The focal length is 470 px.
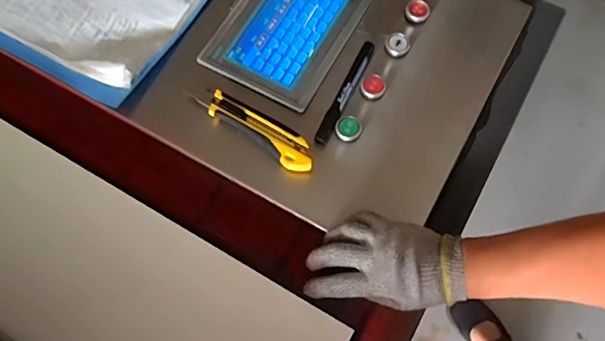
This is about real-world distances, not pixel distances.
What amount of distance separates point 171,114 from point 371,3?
280 mm

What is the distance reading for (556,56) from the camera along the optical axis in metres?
1.406

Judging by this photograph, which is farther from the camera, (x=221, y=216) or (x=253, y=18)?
(x=253, y=18)

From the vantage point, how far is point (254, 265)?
0.479 metres

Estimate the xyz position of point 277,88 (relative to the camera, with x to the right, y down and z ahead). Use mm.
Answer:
(-29, -95, 541)

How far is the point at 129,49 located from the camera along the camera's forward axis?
546 millimetres

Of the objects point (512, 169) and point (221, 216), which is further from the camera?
point (512, 169)

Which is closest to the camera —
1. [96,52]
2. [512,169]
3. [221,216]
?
[221,216]

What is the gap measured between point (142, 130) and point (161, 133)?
0.078 feet

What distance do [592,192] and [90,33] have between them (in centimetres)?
130.9

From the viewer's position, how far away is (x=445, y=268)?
439 millimetres

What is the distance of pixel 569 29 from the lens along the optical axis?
143.7 centimetres

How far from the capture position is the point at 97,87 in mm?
535

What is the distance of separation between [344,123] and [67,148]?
1.023 feet

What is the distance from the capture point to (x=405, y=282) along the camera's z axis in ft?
1.400

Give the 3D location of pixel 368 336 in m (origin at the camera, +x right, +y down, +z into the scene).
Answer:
(0.066, 0.166, 0.466)

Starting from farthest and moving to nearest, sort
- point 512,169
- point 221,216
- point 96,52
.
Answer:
point 512,169 → point 96,52 → point 221,216

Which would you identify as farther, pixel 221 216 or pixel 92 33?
pixel 92 33

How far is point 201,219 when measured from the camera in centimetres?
49.5

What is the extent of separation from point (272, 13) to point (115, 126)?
23.4 cm

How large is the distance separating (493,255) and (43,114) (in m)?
0.502

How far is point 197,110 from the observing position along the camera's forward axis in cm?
52.8

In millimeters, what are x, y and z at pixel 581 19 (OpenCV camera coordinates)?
(860, -465, 1456)
